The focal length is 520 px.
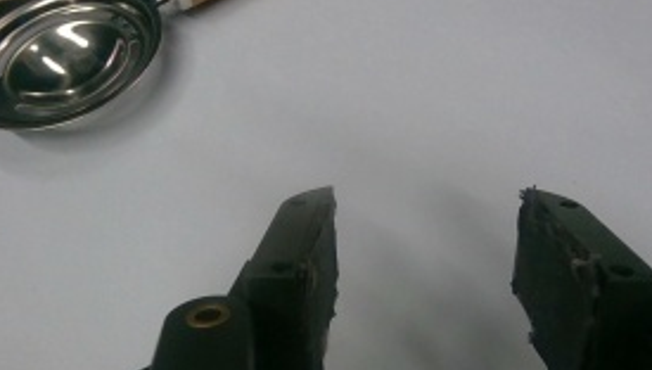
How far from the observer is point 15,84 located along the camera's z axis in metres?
0.194

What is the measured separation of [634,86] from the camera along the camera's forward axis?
170 mm

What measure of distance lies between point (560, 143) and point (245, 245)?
0.349ft

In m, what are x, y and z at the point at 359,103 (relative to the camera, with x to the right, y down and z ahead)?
(0.012, -0.029, 0.182)

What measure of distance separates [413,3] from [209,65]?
0.270 feet

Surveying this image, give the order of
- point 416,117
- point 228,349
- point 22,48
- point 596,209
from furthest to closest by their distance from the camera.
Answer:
point 22,48, point 416,117, point 596,209, point 228,349

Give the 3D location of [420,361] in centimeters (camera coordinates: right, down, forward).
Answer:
(2.6, 4.8, 13.6)

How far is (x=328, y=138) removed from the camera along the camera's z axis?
0.177 meters

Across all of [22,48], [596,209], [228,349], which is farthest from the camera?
[22,48]

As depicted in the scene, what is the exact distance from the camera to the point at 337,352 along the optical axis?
141 mm

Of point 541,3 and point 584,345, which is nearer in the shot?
point 584,345

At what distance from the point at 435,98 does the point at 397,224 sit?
5.0 cm

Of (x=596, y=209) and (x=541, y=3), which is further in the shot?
(x=541, y=3)

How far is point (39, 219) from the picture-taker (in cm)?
17.7

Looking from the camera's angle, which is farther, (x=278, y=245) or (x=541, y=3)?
(x=541, y=3)

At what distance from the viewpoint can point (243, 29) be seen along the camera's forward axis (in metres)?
0.209

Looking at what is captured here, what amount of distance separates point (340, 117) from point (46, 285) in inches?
4.19

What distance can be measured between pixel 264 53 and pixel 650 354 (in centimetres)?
16.8

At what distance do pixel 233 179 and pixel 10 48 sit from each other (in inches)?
4.03

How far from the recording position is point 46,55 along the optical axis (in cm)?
20.0

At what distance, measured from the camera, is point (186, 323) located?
0.071 meters

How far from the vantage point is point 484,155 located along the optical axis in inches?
6.49

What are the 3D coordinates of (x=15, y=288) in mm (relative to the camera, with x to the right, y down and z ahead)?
(-95, 32, 166)
